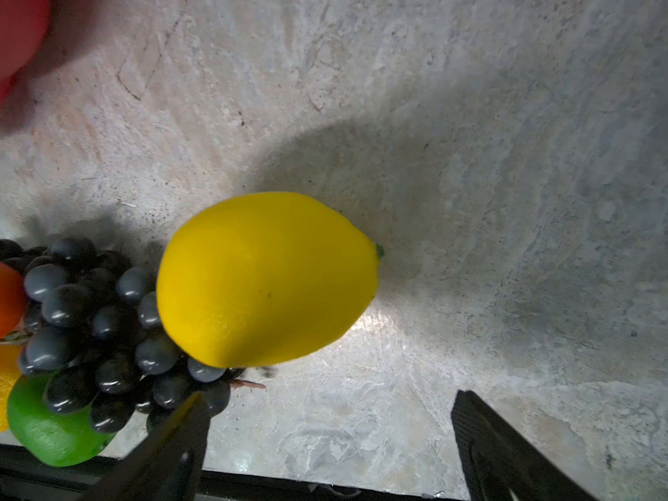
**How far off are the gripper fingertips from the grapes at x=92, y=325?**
~12.4 centimeters

